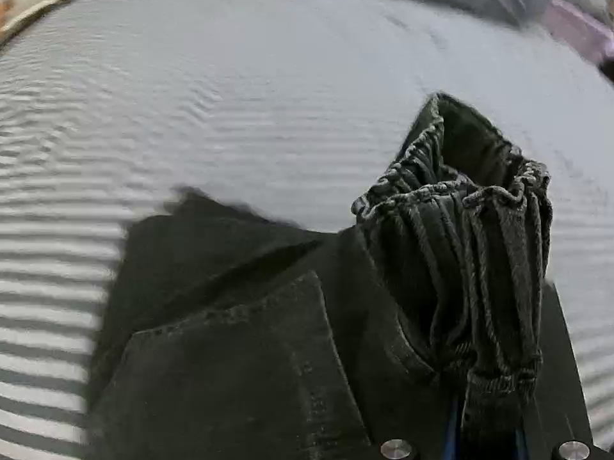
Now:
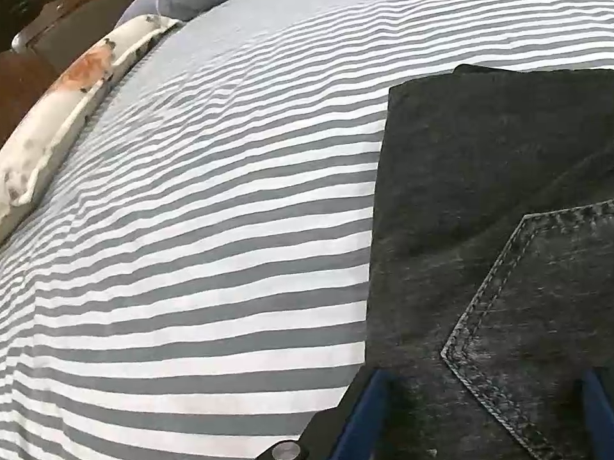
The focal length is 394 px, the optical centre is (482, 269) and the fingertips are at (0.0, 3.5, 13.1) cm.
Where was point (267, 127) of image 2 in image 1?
[74, 206]
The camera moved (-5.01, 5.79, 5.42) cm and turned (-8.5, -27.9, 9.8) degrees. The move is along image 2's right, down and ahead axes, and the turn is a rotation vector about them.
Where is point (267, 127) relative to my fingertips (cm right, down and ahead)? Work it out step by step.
Same point in image 1: (74, 206)
Lens distortion: too large to triangulate
Depth by eye ≈ 22.5 cm
Right of the camera ≈ -14.5 cm
Down from the camera ≈ -9.6 cm
From the fingertips = (right, down, depth) − fingertips = (-14.5, -9.6, 22.5) − (0.0, 3.5, 13.1) = (-14.5, -13.1, 9.4) cm
Would the fingertips close on that exact spot? no
